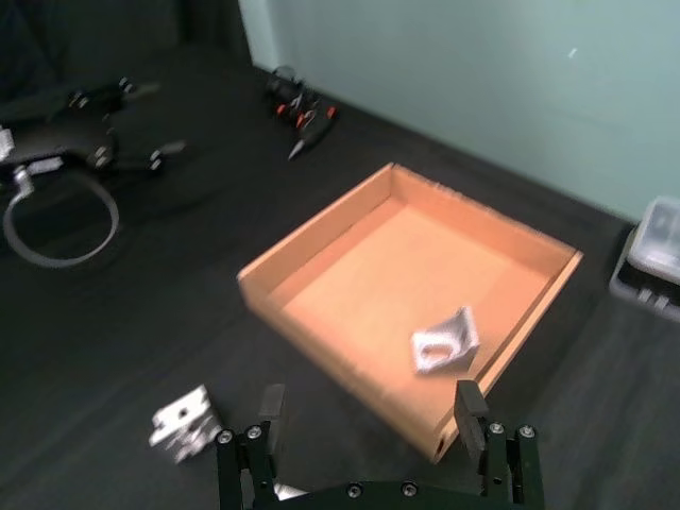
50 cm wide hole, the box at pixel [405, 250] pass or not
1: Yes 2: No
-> 1: Yes
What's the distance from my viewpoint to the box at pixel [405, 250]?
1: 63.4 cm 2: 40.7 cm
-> 2: 40.7 cm
